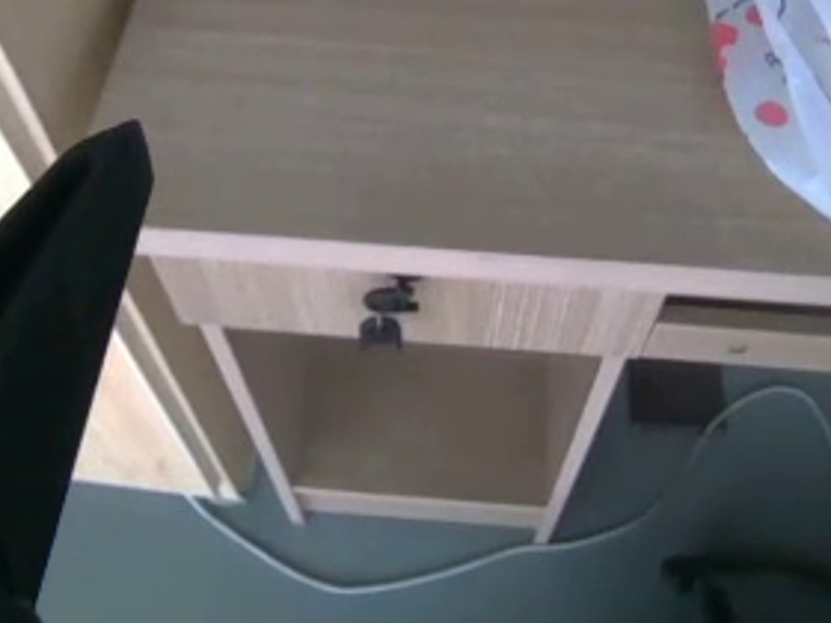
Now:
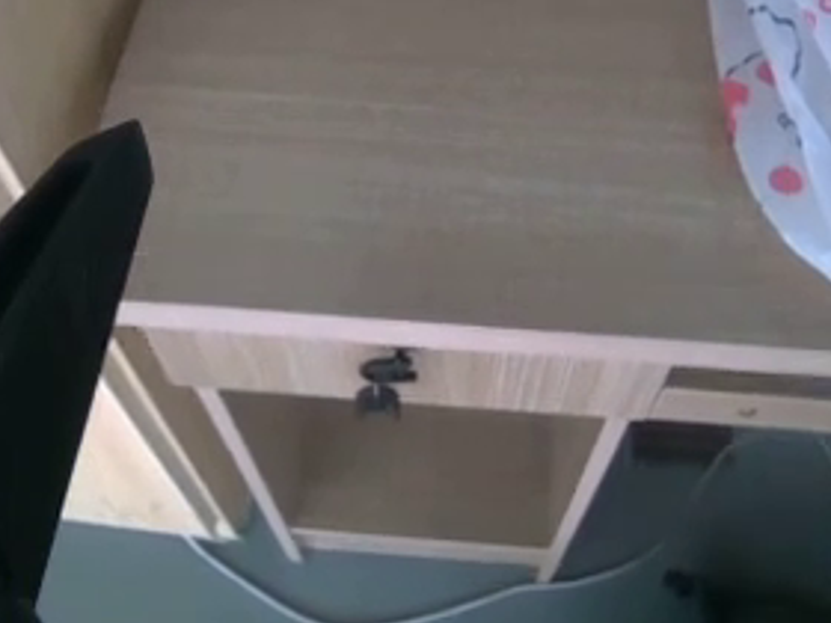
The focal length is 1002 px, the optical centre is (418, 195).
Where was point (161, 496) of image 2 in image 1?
[167, 453]
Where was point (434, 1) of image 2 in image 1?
out of view
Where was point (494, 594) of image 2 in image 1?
[494, 554]
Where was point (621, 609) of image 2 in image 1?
[617, 569]
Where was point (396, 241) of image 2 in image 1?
[399, 173]
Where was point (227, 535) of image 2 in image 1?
[230, 497]
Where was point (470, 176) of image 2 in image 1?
[470, 114]
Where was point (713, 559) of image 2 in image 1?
[708, 521]
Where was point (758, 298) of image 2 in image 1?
[746, 226]
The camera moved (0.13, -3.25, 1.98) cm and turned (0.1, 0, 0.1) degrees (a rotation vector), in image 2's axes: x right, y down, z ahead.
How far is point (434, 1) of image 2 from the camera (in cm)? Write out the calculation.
In image 1: out of view, so can't triangulate
Depth ≈ 57.5 cm
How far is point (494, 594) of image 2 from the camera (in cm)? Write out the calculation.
In image 1: (494, 554)
Lens distortion: small
With the camera's turn undone = (494, 554) rotated by (-0.1, 0, -0.1) degrees = (495, 556)
Shift in y = 556 − 594 = -38 px
Pixels from centre = 556 − 195 = 361 px
Depth = (focal length × move down − pixels from centre × move ahead) ÷ shift = (1002 × (-3.25) − 361 × 1.98) ÷ (-38) = (-3256.5 − 714.78) ÷ (-38) = -3971.28 ÷ (-38) = 104.5 cm
